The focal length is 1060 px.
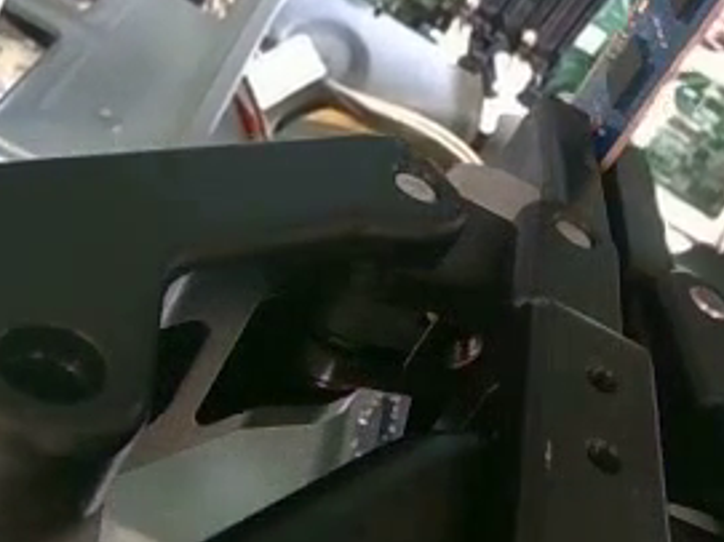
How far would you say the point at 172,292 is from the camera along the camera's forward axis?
0.290ft

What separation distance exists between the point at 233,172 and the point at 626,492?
4.5 centimetres

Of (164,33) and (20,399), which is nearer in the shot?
(20,399)

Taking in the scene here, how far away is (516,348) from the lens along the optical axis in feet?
0.305

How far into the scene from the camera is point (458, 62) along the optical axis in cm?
30.5

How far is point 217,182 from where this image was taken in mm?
97

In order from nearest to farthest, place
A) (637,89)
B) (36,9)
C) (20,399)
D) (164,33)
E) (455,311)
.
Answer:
(20,399) < (455,311) < (637,89) < (36,9) < (164,33)

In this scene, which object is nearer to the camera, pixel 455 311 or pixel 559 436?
pixel 559 436

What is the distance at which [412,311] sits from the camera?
0.110 meters

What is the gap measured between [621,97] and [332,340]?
0.060 meters

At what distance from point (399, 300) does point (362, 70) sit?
24.3 cm

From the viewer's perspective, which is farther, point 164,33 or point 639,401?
point 164,33

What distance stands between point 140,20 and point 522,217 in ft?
0.509

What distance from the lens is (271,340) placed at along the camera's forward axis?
10.8cm

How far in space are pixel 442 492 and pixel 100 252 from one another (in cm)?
3.2

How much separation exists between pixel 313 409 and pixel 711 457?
0.131 ft

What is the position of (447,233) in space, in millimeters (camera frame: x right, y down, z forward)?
(9, -4, 110)

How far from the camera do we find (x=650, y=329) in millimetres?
113

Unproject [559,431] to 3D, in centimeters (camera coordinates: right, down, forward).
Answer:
(1.5, 1.2, 8.1)

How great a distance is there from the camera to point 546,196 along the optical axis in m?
0.128

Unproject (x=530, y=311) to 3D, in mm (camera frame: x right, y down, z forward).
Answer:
(15, 4, 96)

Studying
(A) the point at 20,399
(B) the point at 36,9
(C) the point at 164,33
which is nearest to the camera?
(A) the point at 20,399

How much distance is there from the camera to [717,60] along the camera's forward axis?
307 mm
